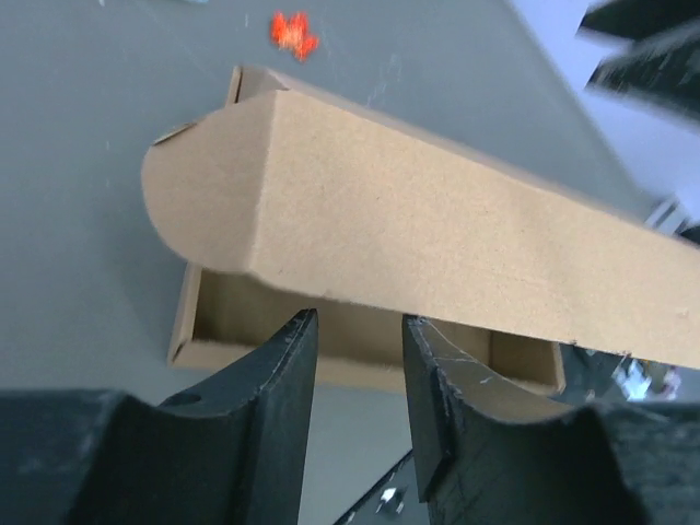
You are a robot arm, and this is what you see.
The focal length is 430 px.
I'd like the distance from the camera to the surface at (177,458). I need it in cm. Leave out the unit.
4

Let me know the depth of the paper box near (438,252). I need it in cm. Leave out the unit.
14

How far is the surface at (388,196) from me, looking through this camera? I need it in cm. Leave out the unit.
14

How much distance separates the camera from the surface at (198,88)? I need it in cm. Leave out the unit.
33

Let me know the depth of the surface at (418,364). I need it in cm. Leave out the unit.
10

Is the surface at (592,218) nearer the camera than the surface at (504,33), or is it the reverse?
surface at (592,218)

